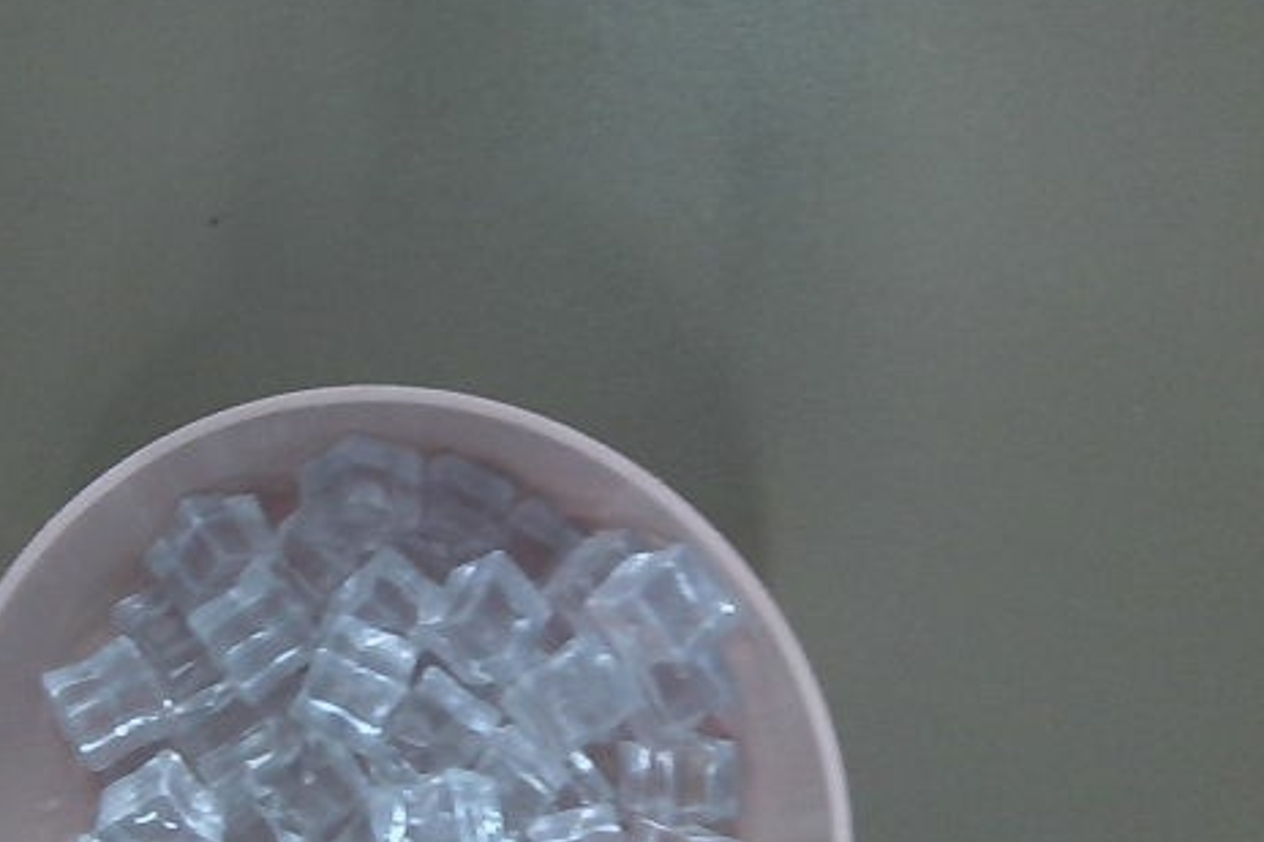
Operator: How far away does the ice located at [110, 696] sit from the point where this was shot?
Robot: approx. 307 mm
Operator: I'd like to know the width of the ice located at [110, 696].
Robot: approx. 26 mm
